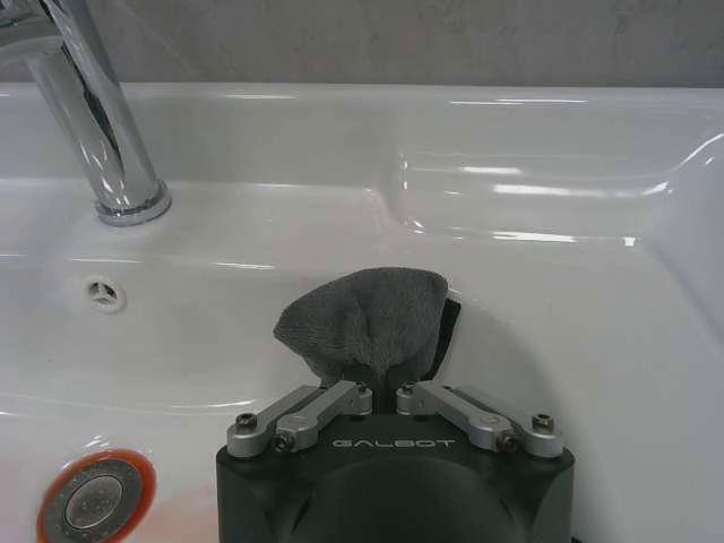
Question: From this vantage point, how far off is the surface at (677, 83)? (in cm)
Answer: 29.3 centimetres.

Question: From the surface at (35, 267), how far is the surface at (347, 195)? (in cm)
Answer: 21.6 centimetres.

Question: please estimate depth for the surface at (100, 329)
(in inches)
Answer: 12.0 inches.

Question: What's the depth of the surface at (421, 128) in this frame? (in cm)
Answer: 30.2 centimetres.

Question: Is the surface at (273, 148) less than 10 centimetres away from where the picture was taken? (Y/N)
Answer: N.

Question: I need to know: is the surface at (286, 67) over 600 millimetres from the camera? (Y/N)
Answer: N.

